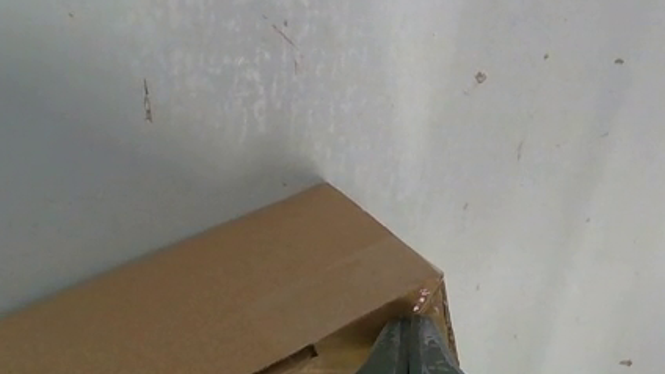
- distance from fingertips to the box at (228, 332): 4.2cm
